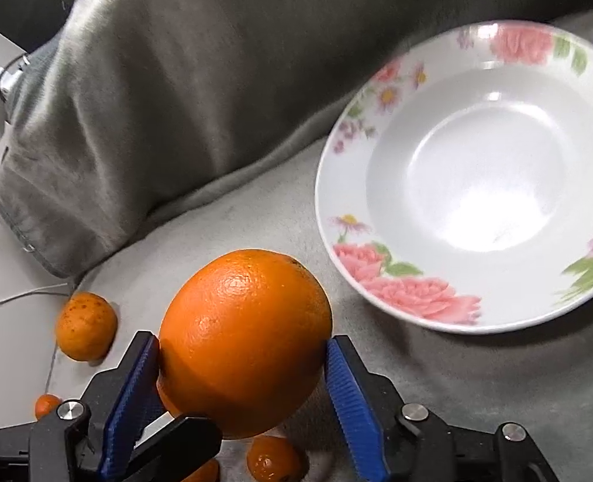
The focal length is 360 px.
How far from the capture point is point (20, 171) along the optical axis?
31.7cm

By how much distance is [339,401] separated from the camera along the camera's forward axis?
9.9 centimetres

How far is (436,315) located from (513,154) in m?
0.097

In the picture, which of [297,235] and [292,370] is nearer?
[292,370]

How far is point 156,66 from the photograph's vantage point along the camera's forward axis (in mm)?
235

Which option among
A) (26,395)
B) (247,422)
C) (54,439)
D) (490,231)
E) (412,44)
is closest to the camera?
(54,439)

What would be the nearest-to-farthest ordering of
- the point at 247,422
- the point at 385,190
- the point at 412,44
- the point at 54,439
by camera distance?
the point at 54,439 < the point at 247,422 < the point at 385,190 < the point at 412,44

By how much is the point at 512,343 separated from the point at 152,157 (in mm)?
303

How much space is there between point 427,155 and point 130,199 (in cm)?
27.7

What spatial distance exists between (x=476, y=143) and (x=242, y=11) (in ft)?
0.517

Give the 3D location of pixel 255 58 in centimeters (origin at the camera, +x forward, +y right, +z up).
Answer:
(22.2, -2.4, 12.4)

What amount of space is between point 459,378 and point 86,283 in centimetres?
46.1

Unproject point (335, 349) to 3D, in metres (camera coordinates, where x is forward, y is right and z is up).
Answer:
(0.112, 0.013, -0.035)

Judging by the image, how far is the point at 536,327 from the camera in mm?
117

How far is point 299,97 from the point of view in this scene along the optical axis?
255 millimetres

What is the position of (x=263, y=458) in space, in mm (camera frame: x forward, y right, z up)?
(142, -12, -99)

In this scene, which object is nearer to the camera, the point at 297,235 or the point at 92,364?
the point at 297,235

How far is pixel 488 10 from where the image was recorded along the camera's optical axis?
182 mm

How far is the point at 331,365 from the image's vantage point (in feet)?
0.369

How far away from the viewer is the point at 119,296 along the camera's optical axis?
35.3 centimetres

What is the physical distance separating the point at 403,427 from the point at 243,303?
0.060 meters

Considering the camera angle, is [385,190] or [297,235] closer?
[385,190]

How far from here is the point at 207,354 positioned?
0.103 metres
